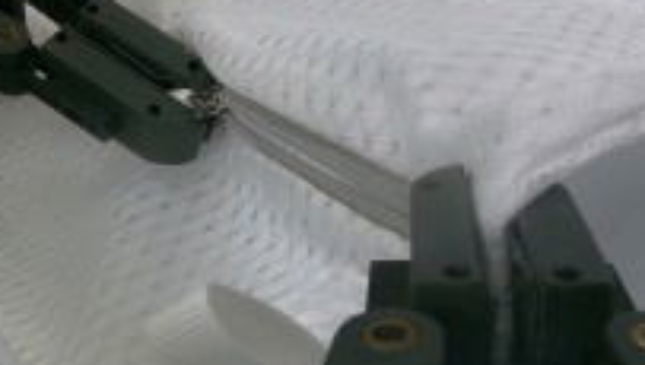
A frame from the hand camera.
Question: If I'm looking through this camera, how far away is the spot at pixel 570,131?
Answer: 4.1 inches

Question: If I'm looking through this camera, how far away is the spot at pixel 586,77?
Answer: 4.7 inches

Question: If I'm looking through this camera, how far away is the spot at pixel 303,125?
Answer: 6.4 inches

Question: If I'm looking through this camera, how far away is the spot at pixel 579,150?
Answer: 4.1 inches

